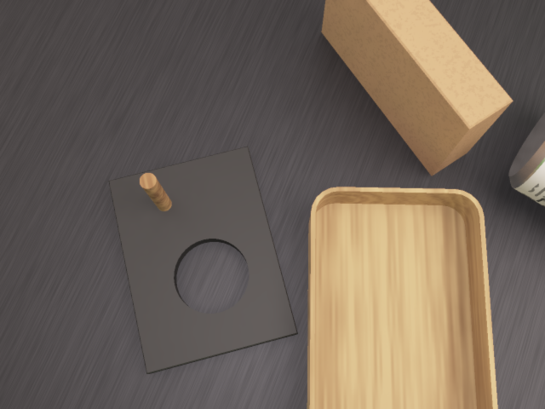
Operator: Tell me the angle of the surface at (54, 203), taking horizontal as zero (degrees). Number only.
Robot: 0
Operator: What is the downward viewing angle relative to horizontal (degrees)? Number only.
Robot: 75
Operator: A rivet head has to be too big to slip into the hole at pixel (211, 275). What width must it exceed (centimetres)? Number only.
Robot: 3.9
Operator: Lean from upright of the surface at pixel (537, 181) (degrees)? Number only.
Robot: 15
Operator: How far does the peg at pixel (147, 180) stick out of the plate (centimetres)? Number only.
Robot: 4.2
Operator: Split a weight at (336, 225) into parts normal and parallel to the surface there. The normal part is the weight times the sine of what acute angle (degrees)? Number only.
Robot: 90
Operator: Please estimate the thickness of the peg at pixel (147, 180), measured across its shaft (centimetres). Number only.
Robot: 0.8
